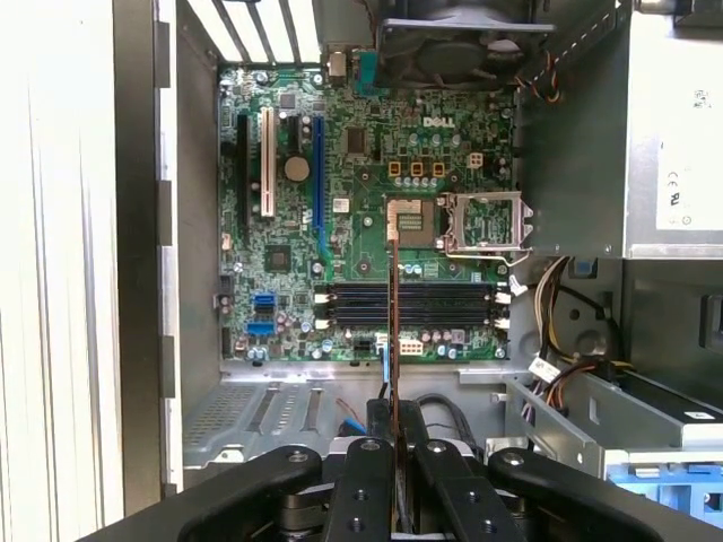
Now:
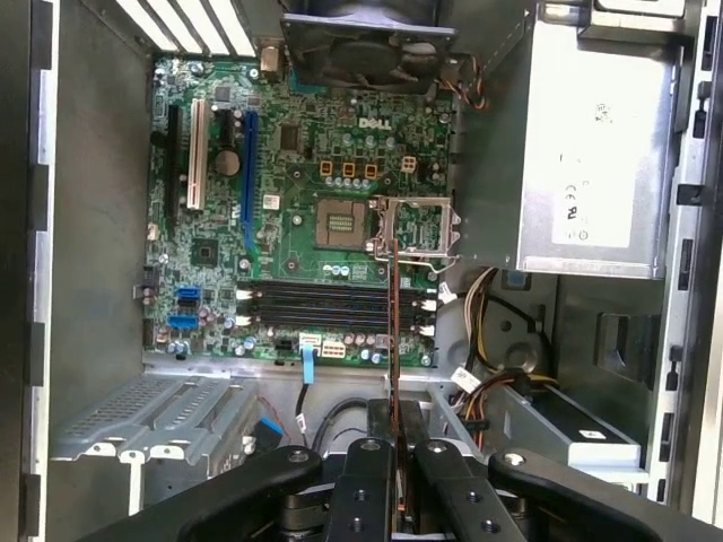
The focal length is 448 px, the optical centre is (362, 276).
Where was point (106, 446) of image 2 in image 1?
[234, 453]
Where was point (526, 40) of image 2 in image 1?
[621, 31]
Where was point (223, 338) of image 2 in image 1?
[299, 342]
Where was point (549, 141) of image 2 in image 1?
[649, 130]
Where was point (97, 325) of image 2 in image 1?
[190, 336]
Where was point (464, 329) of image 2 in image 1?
[535, 319]
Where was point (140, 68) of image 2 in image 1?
[208, 80]
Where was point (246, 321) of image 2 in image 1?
[325, 324]
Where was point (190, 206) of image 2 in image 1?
[264, 213]
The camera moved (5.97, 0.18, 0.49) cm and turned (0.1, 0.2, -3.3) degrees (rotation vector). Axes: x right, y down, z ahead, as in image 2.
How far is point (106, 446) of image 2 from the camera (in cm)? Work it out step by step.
In image 1: (234, 453)
Lens distortion: small
Without the rotation = (234, 453) rotated by (-0.1, -0.2, 3.3) degrees = (222, 446)
Disparity in x = 222 - 106 = 116 px
Pixels from centre = 222 - 362 = -140 px
Depth = (focal length * move right - pixels from centre * move ahead) / disparity = (448 * 5.97 - (-140) * 0.49) / 116 = (2674.56 - (-68.6)) / 116 = 2743.16 / 116 = 23.6 cm
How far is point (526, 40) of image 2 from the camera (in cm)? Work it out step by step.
In image 1: (621, 31)
Lens distortion: small
Without the rotation = (621, 31) rotated by (-0.1, -0.2, 3.3) degrees = (632, 48)
Disparity in x = 632 - 526 = 106 px
Pixels from centre = 632 - 362 = 270 px
Depth = (focal length * move right - pixels from centre * move ahead) / disparity = (448 * 5.97 - 270 * 0.49) / 106 = (2674.56 - 132.3) / 106 = 2542.26 / 106 = 24.0 cm
